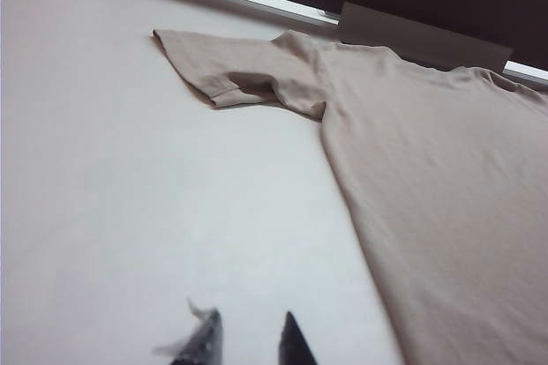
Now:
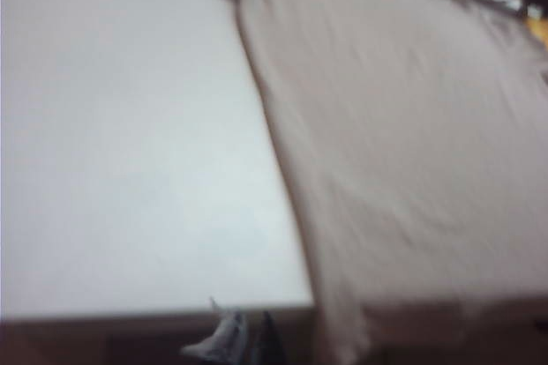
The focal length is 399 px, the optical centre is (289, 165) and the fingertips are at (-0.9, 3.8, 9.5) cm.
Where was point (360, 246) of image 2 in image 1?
[461, 362]
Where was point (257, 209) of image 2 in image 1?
[356, 321]
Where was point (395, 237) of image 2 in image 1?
[497, 352]
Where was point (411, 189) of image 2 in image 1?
[507, 298]
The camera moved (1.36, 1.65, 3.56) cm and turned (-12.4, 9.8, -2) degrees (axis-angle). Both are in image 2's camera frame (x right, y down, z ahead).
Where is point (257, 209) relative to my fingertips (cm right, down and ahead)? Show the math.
Same point in image 1: (356, 321)
Lens distortion: small
With the camera's turn undone = (356, 321) rotated by (12.4, -9.8, 2) degrees = (281, 227)
Shift in x = 281 - 257 = 24 px
Pixels from centre = 281 - 289 = -8 px
Depth = (focal length · move right - pixels from centre · move ahead) / shift = (399 · 1.36 - (-8) · 3.56) / 24 = (542.64 - (-28.48)) / 24 = 571.12 / 24 = 23.8 cm
Right of the camera = (x - centre x) · depth / focal length = (257 - 289) · 23.8 / 399 = -1.9 cm
Down from the camera = (y - centre y) · depth / focal length = (209 - 165) · 23.8 / 399 = 2.6 cm
Offset = (right, down, depth) - fingertips = (-1.9, 2.6, 23.8) - (-0.9, 3.8, 9.5) = (-1.0, -1.2, 14.3) cm
Is that point where the fingertips would close? no
